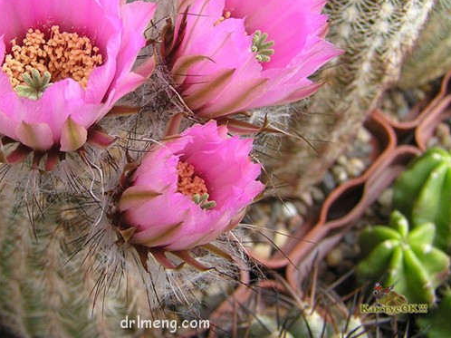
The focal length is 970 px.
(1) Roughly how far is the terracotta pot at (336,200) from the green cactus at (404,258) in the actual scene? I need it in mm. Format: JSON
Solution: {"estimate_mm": 69}
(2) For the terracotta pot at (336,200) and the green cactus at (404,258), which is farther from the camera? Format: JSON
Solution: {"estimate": "terracotta pot"}
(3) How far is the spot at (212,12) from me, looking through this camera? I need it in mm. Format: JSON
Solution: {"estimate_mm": 247}
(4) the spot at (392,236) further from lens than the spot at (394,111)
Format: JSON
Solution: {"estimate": false}
